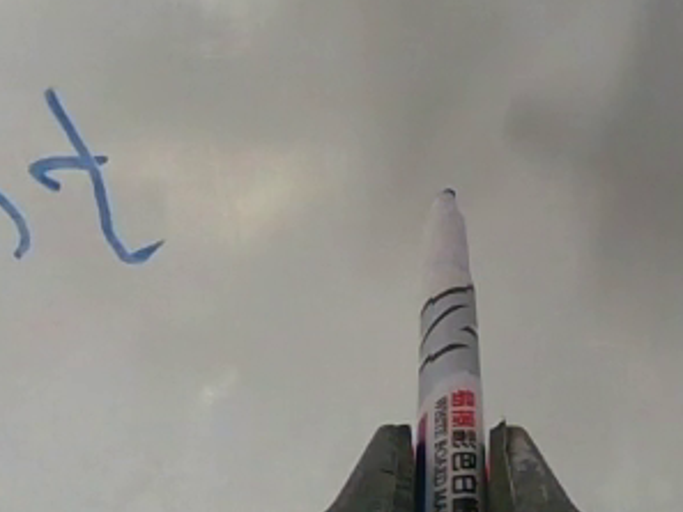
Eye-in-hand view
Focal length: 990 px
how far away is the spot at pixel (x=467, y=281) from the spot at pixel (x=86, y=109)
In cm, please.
Around 11.2 cm, point to point.
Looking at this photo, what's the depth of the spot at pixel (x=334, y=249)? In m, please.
Looks like 0.255 m.
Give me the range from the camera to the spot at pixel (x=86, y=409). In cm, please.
Roughly 28.2 cm.
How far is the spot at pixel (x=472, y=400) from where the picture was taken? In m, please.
About 0.144 m.
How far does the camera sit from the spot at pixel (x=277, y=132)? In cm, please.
Around 24.2 cm.
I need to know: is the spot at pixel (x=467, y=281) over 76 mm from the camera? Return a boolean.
True
